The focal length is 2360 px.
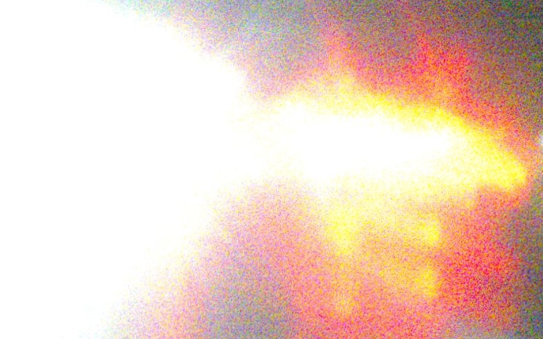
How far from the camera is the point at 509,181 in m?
34.9

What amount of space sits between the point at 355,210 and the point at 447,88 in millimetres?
2258

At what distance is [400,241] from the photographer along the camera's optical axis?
34.9 m

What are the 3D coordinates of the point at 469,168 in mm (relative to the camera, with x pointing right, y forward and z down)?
(2938, 35023, -26)

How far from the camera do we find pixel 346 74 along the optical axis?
34.8 metres

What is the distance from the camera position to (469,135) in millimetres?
35125

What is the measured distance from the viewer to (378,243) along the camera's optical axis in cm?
3509

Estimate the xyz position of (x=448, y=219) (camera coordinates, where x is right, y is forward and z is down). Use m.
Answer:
(2.62, 35.03, 0.74)

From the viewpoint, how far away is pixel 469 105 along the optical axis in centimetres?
3501

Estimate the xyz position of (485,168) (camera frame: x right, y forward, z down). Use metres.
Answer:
(3.16, 34.90, -0.03)

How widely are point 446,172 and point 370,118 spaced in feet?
4.50

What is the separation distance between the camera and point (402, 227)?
3512 cm

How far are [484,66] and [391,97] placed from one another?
4.73ft

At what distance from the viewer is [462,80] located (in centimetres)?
3501

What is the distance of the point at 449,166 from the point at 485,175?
1.82ft

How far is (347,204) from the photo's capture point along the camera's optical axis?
35014 millimetres

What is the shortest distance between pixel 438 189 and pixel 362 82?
194 cm

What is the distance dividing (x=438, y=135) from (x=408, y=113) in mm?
560
